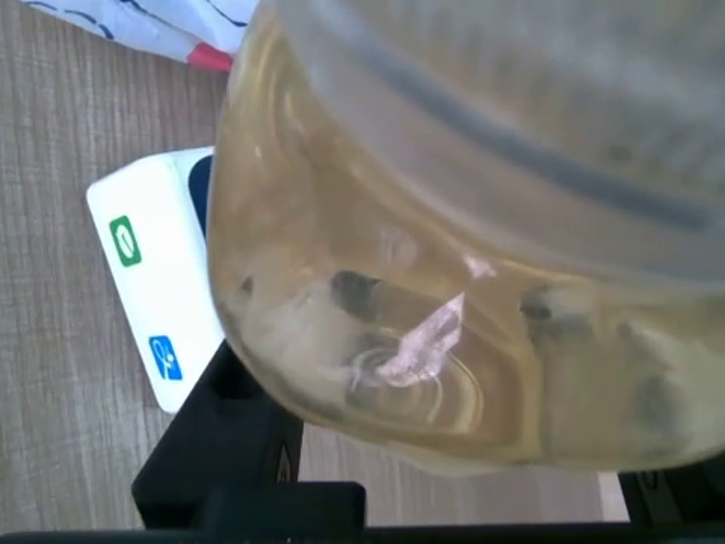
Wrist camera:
Distance between pixel 56,247 and the scanner at 157,310 please
Answer in centimeters. Leave out the unit.
4.7
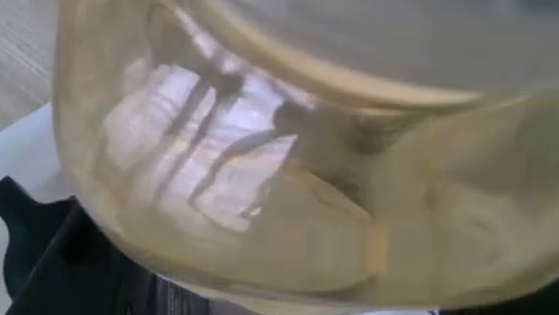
Distance between pixel 34,141 and pixel 30,43 please
Answer in centimeters. Leave out the unit.
11.2
